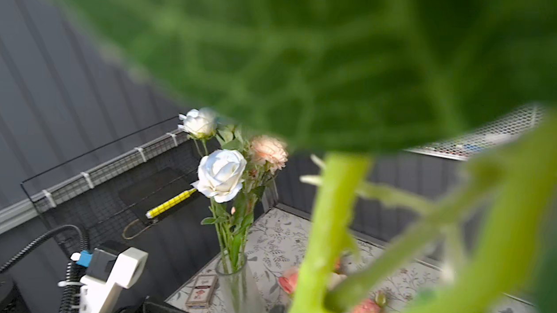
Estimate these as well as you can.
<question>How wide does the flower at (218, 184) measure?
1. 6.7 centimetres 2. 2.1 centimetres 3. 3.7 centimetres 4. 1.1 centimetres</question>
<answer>1</answer>
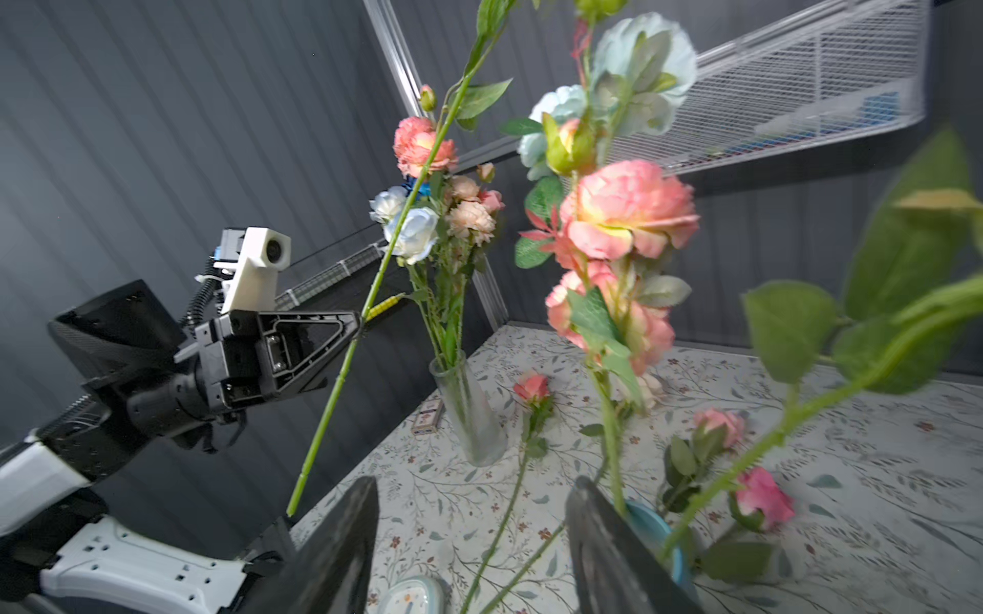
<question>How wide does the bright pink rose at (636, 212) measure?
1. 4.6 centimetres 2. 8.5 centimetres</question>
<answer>1</answer>
